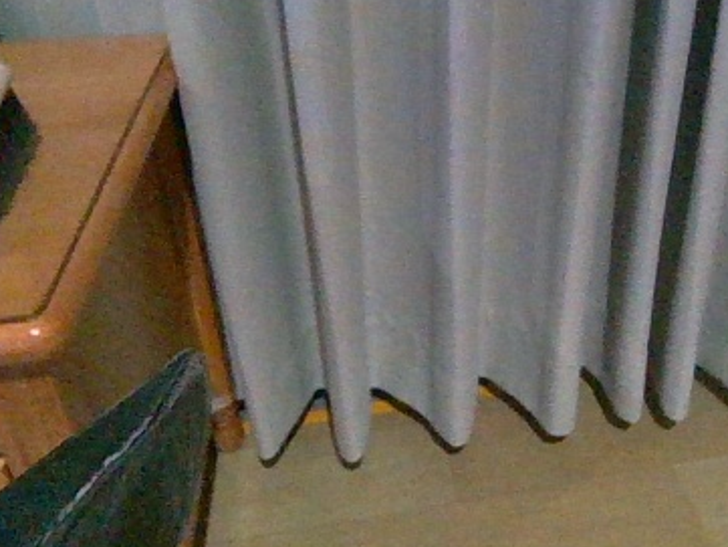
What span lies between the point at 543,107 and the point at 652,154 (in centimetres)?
11.7

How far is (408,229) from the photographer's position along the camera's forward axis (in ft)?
2.811

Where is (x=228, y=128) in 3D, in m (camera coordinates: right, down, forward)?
(-0.118, -0.129, 0.721)

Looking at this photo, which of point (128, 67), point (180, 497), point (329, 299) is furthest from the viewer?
point (329, 299)

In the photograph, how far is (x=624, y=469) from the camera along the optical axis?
96.0 centimetres

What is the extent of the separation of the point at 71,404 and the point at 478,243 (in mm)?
447

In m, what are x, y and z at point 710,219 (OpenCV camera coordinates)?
(0.364, -0.056, 0.806)

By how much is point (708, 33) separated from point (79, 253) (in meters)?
0.581

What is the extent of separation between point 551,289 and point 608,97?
0.230 m

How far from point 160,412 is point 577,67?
26.57 inches

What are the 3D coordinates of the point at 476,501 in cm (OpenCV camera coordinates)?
(13.2, 26.2, 94.4)

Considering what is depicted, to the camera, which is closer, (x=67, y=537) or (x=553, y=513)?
(x=67, y=537)

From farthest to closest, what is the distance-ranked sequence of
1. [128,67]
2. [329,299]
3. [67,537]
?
[329,299] → [128,67] → [67,537]

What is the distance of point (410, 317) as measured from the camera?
0.924 m

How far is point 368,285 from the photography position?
894 millimetres

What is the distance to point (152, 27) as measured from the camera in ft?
2.463

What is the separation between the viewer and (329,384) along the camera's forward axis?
0.934 m

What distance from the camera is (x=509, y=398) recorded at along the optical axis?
106.3 cm

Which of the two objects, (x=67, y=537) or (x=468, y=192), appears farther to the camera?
(x=468, y=192)

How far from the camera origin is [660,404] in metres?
0.988

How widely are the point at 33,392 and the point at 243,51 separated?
36.5 cm

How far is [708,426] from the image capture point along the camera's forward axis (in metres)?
1.001
